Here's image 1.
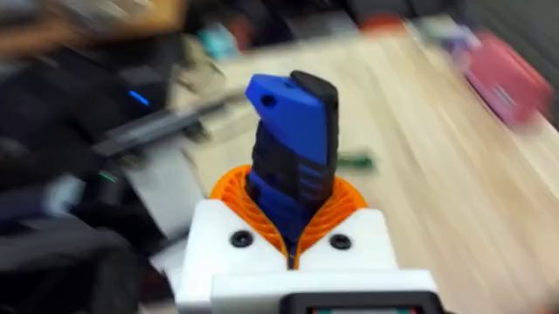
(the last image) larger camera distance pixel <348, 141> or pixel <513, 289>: Pixel <348, 141>.
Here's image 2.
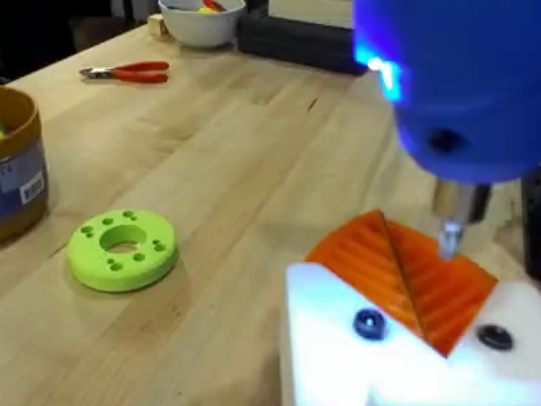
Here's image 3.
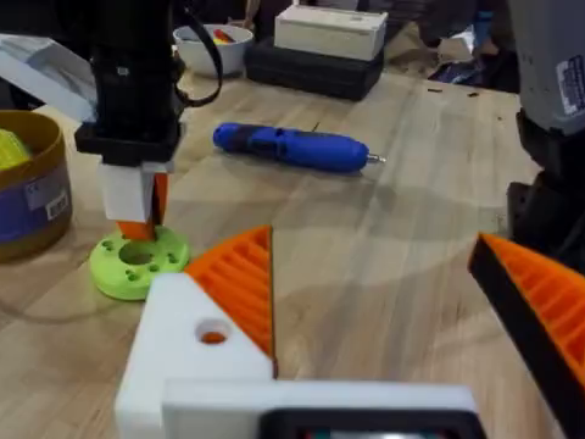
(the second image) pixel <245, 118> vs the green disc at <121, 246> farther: Pixel <245, 118>.
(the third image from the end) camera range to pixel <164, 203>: 32.7 cm.
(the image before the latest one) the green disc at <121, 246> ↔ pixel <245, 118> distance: 29.1 cm.
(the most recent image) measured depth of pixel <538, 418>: 32.0 cm.
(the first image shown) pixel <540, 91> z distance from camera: 56.5 cm.
